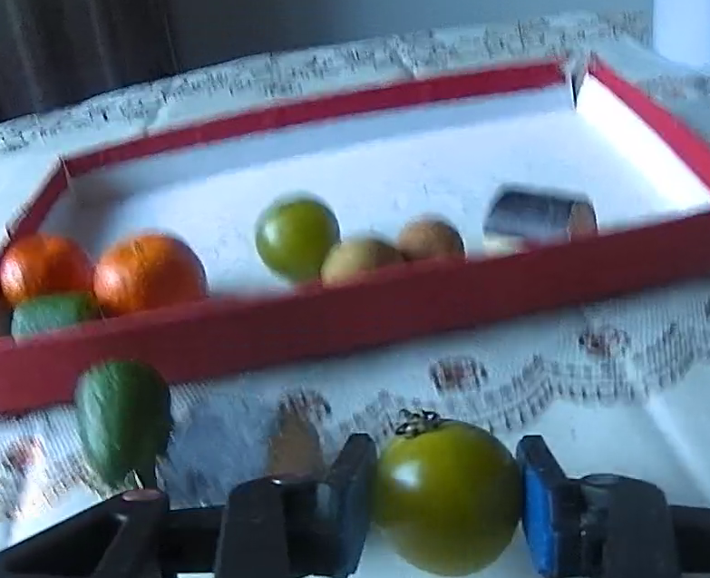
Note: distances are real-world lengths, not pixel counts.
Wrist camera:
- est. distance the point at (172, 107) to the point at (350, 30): 75.1 cm
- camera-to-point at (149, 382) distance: 20.6 cm
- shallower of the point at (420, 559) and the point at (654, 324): The point at (420, 559)
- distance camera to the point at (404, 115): 38.2 cm
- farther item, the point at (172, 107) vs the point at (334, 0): The point at (334, 0)
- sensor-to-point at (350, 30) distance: 119.0 cm
